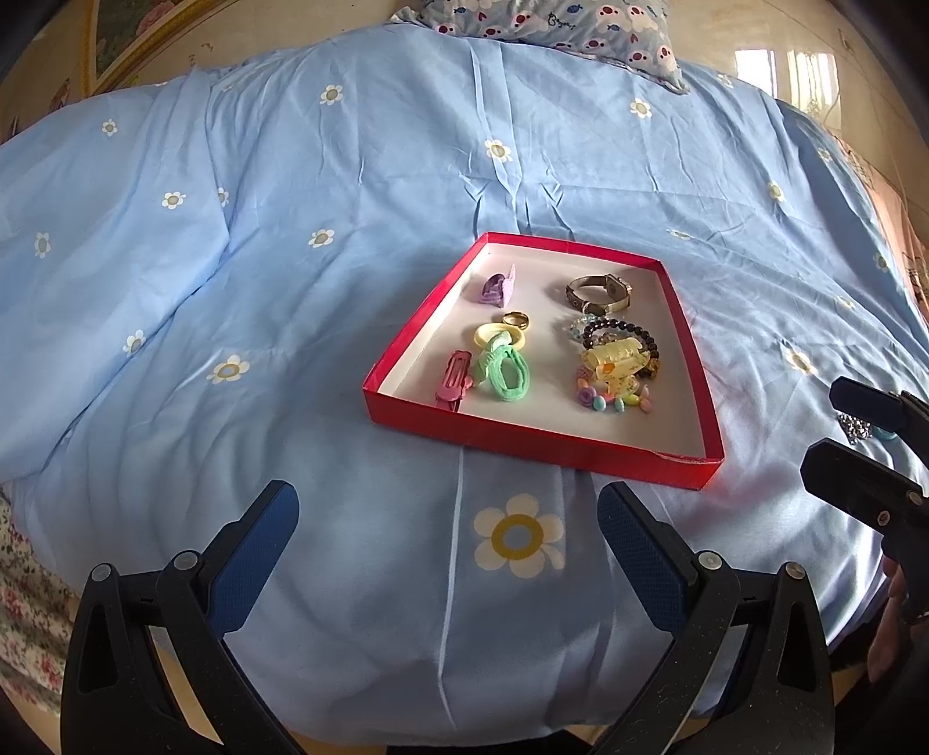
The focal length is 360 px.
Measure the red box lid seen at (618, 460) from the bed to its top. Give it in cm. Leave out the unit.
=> 3.2
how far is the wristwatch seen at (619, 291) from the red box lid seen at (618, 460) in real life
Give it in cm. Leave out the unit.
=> 20.5
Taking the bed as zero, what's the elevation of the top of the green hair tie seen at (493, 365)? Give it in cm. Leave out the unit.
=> 1.9
